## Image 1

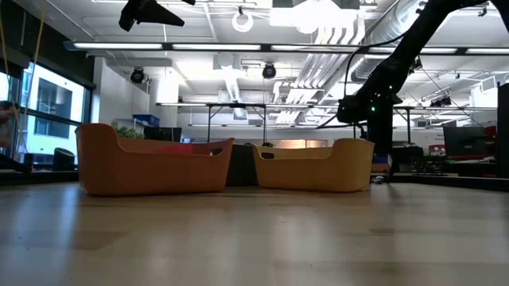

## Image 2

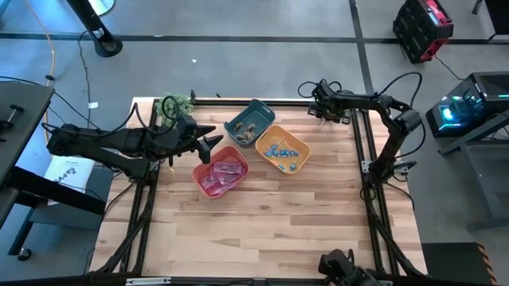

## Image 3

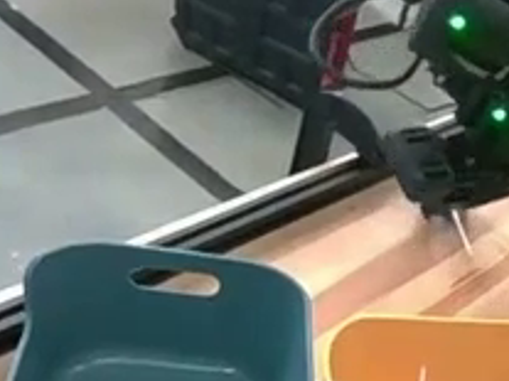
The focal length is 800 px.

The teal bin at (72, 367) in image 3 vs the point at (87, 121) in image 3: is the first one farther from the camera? No
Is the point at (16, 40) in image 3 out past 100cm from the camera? Yes
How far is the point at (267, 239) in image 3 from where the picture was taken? 61.0cm
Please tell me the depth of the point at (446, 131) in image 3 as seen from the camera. 57.2cm
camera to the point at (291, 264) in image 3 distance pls 59.3cm
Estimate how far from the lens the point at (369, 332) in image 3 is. 44.1cm
